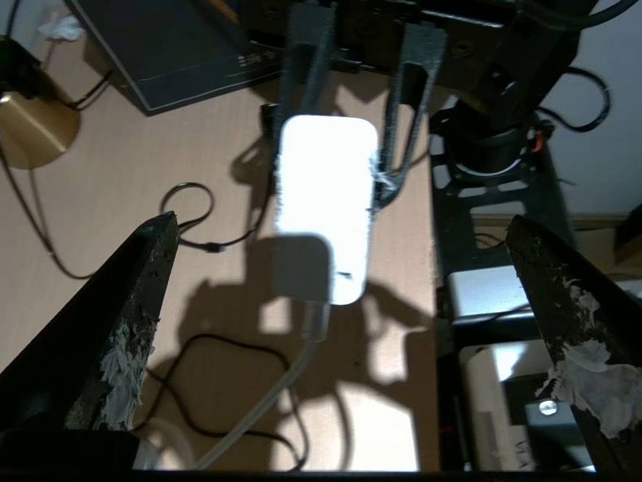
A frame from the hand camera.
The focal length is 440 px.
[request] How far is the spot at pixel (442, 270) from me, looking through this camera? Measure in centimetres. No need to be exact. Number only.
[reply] 54
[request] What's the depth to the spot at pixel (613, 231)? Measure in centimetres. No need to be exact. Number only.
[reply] 144
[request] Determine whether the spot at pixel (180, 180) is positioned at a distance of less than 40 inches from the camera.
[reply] yes
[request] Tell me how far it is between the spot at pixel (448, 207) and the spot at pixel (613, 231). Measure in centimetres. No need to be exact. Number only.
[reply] 118
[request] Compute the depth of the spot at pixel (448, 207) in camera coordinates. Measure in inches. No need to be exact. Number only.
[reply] 22
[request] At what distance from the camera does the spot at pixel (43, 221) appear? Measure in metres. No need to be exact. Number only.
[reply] 0.55
